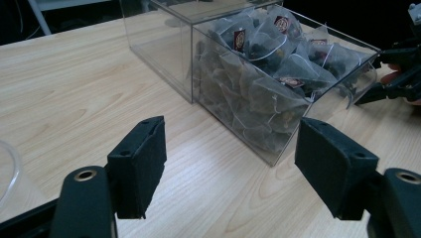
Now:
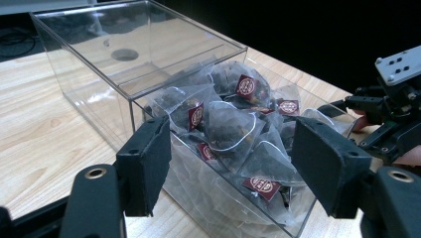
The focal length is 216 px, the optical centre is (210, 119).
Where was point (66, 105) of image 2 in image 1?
[132, 56]
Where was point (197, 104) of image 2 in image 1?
[240, 28]
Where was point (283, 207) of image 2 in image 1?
[304, 96]
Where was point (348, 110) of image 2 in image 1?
[381, 64]
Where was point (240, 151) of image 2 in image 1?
[273, 62]
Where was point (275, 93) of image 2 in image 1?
[307, 35]
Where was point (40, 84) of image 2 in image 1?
[112, 42]
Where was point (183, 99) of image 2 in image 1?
[230, 25]
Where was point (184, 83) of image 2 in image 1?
[230, 17]
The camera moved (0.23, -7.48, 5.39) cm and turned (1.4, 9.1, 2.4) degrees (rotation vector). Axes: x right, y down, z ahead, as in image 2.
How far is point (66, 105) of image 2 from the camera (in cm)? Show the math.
Match in image 1: (132, 56)
Lens distortion: small
Without the rotation = (132, 56) rotated by (-1.4, -9.1, -2.4) degrees = (88, 61)
Disparity in y = 61 − 105 = -44 px
Pixels from centre = 61 − 119 = -58 px
Depth = (focal length × move down − pixels from centre × move ahead) ÷ disparity = (216 × (-7.48) − (-58) × 5.39) ÷ (-44) = (-1615.68 − (-312.62)) ÷ (-44) = -1303.06 ÷ (-44) = 29.6 cm
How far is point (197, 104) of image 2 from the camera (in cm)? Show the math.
Match in image 1: (240, 28)
Lens distortion: small
Without the rotation = (240, 28) rotated by (-1.4, -9.1, -2.4) degrees = (202, 34)
Disparity in y = 34 − 104 = -70 px
Pixels from centre = 34 − 119 = -85 px
Depth = (focal length × move down − pixels from centre × move ahead) ÷ disparity = (216 × (-7.48) − (-85) × 5.39) ÷ (-70) = (-1615.68 − (-458.15)) ÷ (-70) = -1157.53 ÷ (-70) = 16.5 cm
